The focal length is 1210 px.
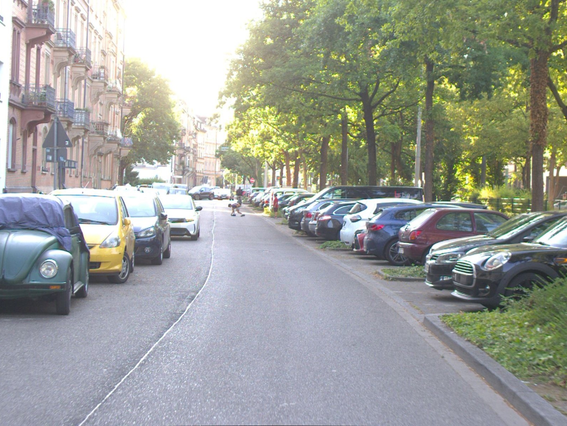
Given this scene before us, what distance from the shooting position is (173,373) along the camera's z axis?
1051 centimetres

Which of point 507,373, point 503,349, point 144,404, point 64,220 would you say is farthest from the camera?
point 64,220

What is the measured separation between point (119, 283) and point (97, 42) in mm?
58879

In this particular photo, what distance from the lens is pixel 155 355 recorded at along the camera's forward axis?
11.6 meters

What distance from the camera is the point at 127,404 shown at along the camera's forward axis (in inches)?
355

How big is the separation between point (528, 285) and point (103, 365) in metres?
6.87

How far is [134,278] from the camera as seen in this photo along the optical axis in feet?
65.7

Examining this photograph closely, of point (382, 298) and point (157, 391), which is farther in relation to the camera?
point (382, 298)

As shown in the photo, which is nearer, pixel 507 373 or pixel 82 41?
pixel 507 373

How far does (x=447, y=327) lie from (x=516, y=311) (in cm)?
112

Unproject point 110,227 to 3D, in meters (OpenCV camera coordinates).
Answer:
(-2.87, 0.23, 20.03)

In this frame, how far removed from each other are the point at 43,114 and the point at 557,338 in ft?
145

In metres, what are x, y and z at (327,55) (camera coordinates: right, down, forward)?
(1.62, -5.76, 44.74)

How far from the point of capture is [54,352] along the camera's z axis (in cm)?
1185

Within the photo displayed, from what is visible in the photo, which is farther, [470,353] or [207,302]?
[207,302]

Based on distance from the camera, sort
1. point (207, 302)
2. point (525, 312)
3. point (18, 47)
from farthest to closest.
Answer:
point (18, 47)
point (207, 302)
point (525, 312)

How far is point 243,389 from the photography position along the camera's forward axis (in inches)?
381

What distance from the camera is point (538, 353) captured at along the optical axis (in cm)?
1089

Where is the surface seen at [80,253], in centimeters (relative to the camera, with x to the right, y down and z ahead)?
(-259, 51, 1547)

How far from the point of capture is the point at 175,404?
29.5 ft

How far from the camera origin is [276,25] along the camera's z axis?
47.8m

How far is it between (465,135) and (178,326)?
2602 inches

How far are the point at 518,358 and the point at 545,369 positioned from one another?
0.49m
